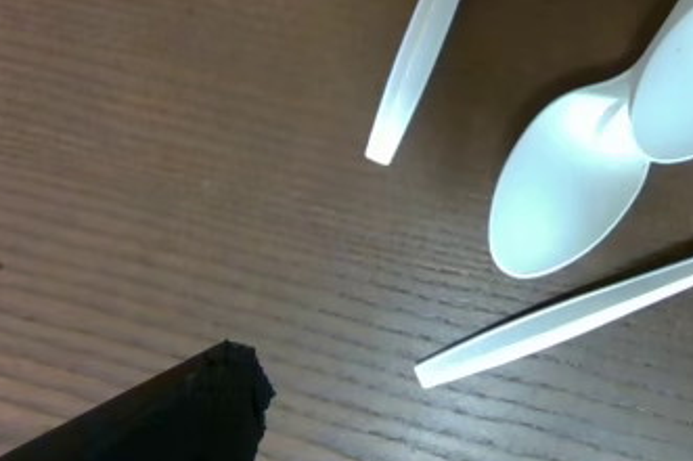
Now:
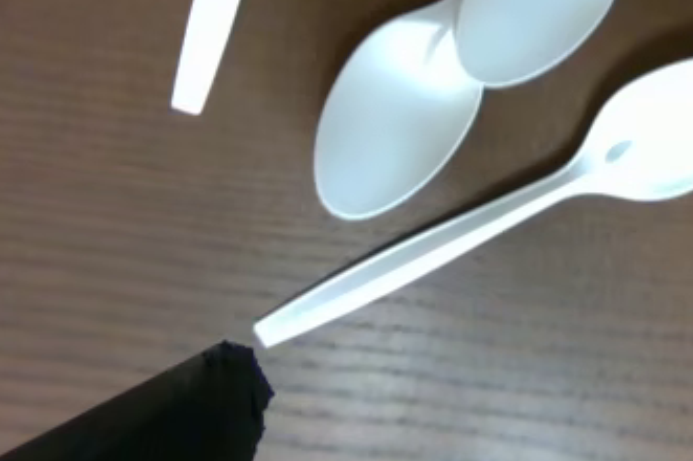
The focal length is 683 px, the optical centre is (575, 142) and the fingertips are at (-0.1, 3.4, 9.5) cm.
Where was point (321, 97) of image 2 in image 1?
[500, 159]
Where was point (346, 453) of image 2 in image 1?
out of view
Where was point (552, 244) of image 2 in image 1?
out of view
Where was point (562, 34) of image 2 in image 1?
out of view
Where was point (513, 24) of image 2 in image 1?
[685, 102]
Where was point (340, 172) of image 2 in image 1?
[511, 231]
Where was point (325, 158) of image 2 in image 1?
[499, 216]
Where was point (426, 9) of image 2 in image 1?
[603, 83]
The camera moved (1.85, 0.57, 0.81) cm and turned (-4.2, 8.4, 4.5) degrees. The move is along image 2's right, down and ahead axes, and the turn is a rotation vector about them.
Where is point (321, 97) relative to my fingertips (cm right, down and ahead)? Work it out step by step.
In image 1: (500, 159)
Lens distortion: small
Corrected for the turn = (500, 159) rotated by (4.2, -8.4, -4.5) degrees = (396, 119)
Parallax in x = 396 - 321 = 75 px
Pixels from centre = 396 - 575 = -179 px
Depth = (focal length × move right - pixels from centre × move ahead) / parallax = (683 × 1.85 - (-179) × 0.81) / 75 = (1263.55 - (-144.99)) / 75 = 1408.54 / 75 = 18.8 cm
Right of the camera = (x - centre x) × depth / focal length = (321 - 575) × 18.8 / 683 = -7.0 cm
Down from the camera = (y - centre y) × depth / focal length = (97 - 142) × 18.8 / 683 = -1.2 cm
From the fingertips = (right, down, depth) - fingertips = (-7.0, -1.2, 18.8) - (-0.1, 3.4, 9.5) = (-6.9, -4.6, 9.3) cm
Between the fingers? no
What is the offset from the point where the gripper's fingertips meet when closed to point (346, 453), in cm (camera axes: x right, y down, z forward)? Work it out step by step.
In image 1: out of view, so can't triangulate
Estimated depth ≈ 20.2 cm
Right of the camera = (x - centre x) × depth / focal length = (346 - 575) × 20.2 / 683 = -6.8 cm
Down from the camera = (y - centre y) × depth / focal length = (453 - 142) × 20.2 / 683 = 9.2 cm
From the fingertips = (right, down, depth) - fingertips = (-6.8, 9.2, 20.2) - (-0.1, 3.4, 9.5) = (-6.7, 5.8, 10.7) cm
Between the fingers? no
